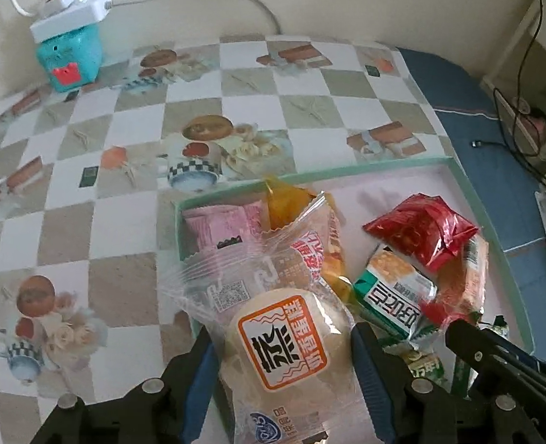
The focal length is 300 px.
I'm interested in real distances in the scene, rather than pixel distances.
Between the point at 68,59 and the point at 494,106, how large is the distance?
2.255ft

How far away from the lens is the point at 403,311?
0.195m

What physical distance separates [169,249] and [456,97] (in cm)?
47.9

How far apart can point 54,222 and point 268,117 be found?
0.253 m

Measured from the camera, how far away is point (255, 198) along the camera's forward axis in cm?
23.8

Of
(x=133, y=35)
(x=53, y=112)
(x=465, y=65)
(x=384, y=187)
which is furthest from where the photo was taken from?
(x=465, y=65)

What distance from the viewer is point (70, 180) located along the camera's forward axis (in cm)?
26.2

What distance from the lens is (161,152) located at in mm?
284

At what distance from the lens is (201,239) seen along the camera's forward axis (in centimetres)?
20.7

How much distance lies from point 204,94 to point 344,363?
32.6 centimetres

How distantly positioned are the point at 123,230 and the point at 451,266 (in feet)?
0.955

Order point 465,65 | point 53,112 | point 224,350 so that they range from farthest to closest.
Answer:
point 465,65, point 53,112, point 224,350

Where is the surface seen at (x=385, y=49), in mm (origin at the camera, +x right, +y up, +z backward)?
(178, 286, -404)

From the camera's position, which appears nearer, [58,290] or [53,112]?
[58,290]

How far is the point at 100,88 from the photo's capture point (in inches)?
13.03

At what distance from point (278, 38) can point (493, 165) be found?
364 mm

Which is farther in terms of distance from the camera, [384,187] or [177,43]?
[177,43]

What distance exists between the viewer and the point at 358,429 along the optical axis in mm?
183

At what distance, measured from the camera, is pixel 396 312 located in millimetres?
196

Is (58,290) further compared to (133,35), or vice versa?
(133,35)

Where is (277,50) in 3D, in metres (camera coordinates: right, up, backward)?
(0.005, 0.248, -0.379)

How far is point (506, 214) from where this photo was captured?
299mm

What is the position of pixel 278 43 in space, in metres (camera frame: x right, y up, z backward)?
(0.005, 0.265, -0.385)
